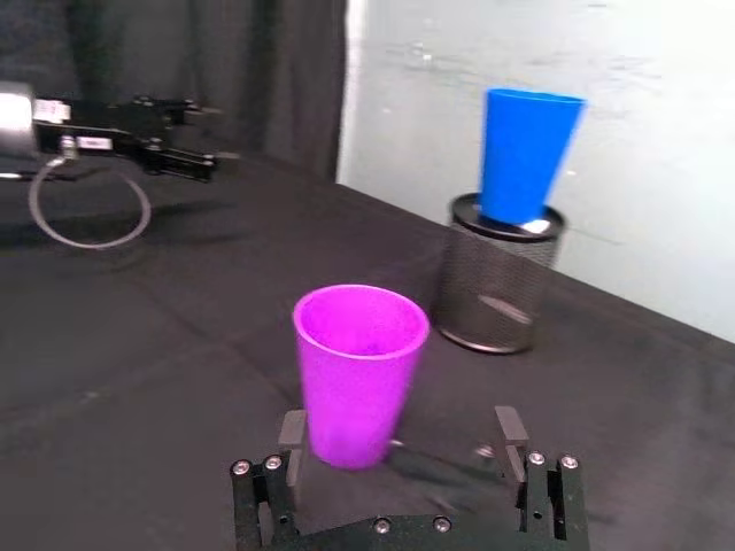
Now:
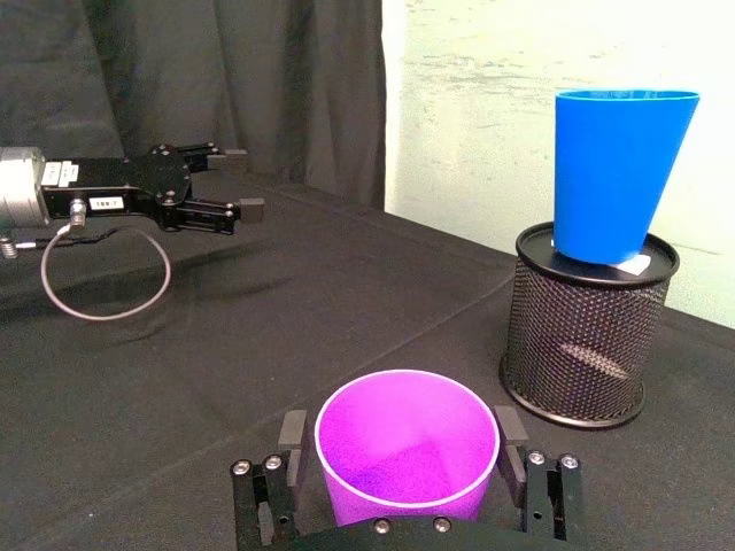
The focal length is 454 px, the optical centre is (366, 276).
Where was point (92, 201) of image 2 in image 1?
[81, 139]
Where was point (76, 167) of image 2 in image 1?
[67, 106]
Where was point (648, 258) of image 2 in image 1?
[545, 222]
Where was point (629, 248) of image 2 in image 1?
[532, 213]
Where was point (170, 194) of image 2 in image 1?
[155, 141]
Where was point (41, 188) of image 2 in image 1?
[34, 122]
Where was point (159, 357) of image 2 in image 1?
[136, 285]
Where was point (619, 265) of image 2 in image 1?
[525, 226]
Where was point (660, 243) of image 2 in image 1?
[553, 212]
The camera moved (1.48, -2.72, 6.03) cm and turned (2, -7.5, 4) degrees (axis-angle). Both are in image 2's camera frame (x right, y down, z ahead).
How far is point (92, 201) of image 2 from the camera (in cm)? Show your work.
Match in image 1: (81, 139)
Lens distortion: small
With the camera's turn undone = (81, 139) rotated by (-2, 7.5, -4) degrees = (153, 182)
Disparity in x = 153 - 92 = 61 px
Pixels from centre = 153 - 366 = -213 px
Depth = (focal length * move right - pixels from centre * move ahead) / disparity = (454 * 1.48 - (-213) * 6.03) / 61 = (671.92 - (-1284.39)) / 61 = 1956.31 / 61 = 32.1 cm
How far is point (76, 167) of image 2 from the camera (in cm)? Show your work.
Match in image 1: (67, 106)
Lens distortion: small
With the camera's turn undone = (67, 106) rotated by (-2, 7.5, -4) degrees = (139, 153)
Disparity in x = 139 - 76 = 63 px
Pixels from centre = 139 - 366 = -227 px
Depth = (focal length * move right - pixels from centre * move ahead) / disparity = (454 * 1.48 - (-227) * 6.03) / 63 = (671.92 - (-1368.81)) / 63 = 2040.73 / 63 = 32.4 cm
